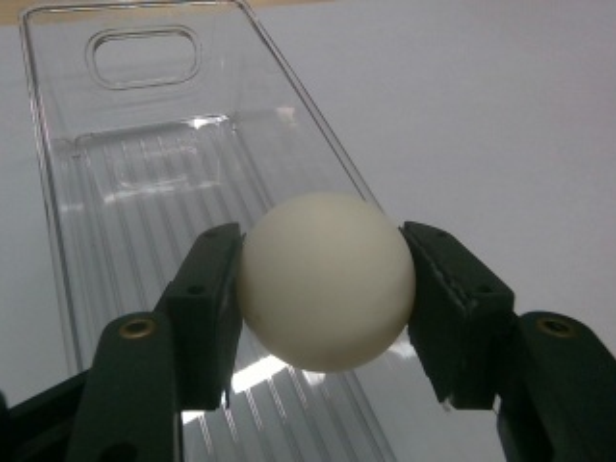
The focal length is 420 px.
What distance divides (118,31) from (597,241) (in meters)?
0.29

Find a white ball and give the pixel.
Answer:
(326, 282)

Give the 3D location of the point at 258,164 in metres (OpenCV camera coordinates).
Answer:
(-0.029, -0.039, 0.243)

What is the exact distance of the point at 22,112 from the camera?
0.23 meters

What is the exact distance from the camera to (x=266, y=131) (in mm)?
260

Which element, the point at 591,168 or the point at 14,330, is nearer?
the point at 14,330

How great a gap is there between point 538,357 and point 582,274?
0.728 ft

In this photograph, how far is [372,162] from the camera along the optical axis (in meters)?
0.26

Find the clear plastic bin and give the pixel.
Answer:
(66,251)

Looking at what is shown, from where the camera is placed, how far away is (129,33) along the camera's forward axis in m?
0.19

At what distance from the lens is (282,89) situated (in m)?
0.28

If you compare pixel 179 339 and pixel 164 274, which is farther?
pixel 164 274

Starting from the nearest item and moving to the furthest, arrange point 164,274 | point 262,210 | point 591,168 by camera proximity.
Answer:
1. point 164,274
2. point 262,210
3. point 591,168

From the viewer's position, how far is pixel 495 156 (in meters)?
0.29

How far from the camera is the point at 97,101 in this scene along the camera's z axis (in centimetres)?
21.9

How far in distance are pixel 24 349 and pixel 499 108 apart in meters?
0.34

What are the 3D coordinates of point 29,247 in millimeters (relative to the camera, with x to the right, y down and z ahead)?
(-131, 8, 187)

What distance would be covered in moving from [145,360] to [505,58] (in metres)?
0.40

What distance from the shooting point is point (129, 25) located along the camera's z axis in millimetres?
190
